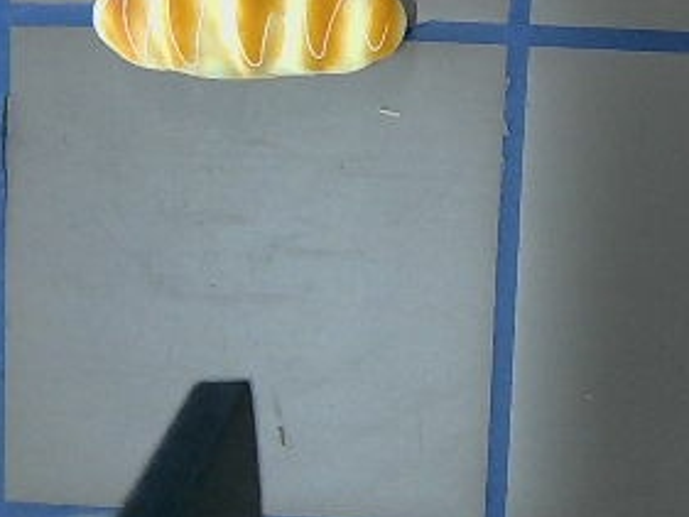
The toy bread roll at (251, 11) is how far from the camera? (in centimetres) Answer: 47.2
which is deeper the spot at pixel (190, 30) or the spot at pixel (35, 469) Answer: spot at pixel (35, 469)
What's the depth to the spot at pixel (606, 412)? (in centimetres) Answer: 51.2
